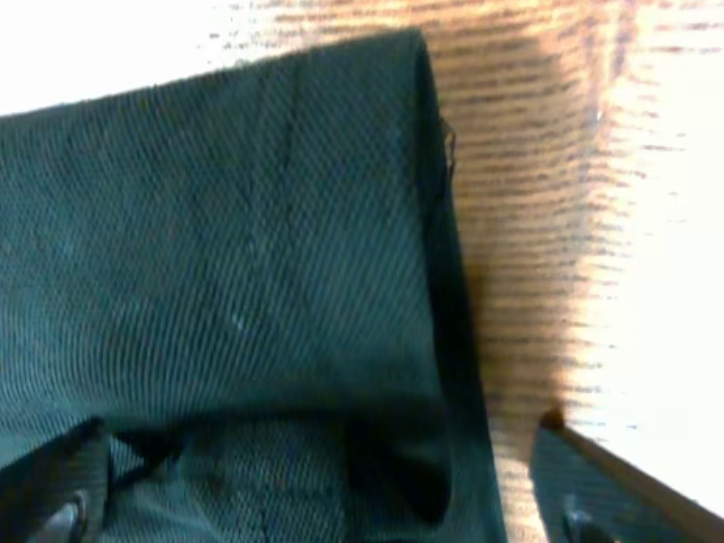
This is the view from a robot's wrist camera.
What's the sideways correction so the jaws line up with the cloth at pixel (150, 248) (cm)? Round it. left: 3
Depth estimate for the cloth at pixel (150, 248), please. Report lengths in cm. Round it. 7
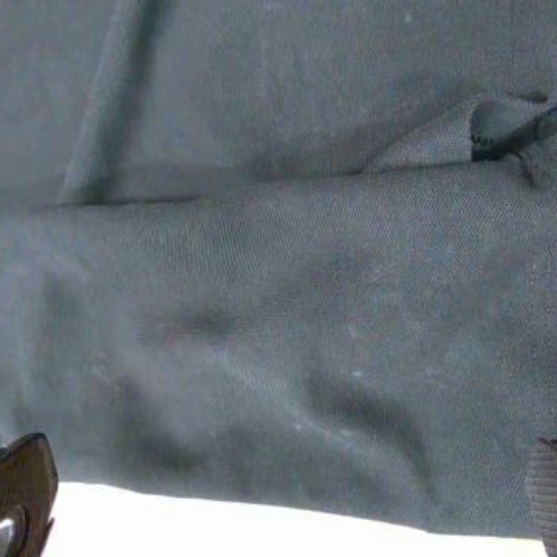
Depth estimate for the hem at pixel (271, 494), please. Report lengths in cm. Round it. 21
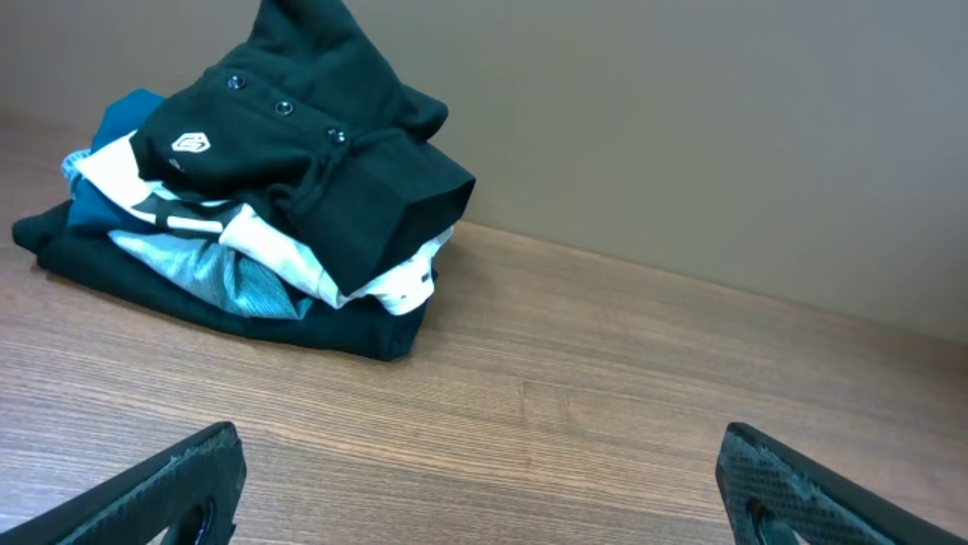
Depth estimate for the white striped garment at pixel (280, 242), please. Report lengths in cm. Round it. 32
